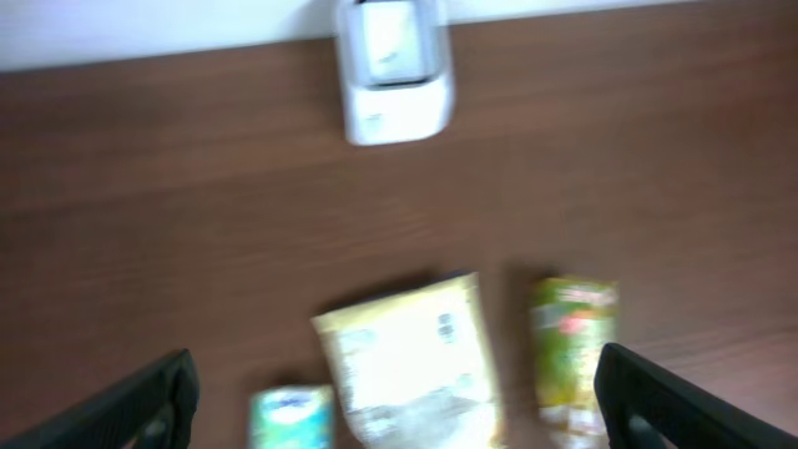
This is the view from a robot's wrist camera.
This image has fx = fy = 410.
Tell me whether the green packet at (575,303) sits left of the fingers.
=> No
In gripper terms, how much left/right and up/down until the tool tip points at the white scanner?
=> 0.6 cm to the left and 5.3 cm up, then it's aligned.
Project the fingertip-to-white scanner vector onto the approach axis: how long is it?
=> Something like 32.7 cm.
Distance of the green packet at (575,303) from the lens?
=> About 34.8 cm from the camera.
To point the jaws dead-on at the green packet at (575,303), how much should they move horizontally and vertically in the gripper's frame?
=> The alignment correction needed for the green packet at (575,303) in the tool frame is 15.1 cm to the right and 14.1 cm down.
